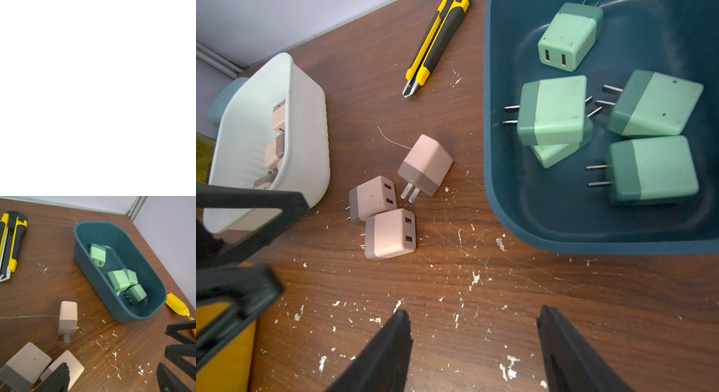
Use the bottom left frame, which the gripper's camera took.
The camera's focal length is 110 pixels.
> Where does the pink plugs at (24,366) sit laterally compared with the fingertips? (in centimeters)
left 10.9
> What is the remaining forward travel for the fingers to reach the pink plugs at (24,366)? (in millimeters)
26
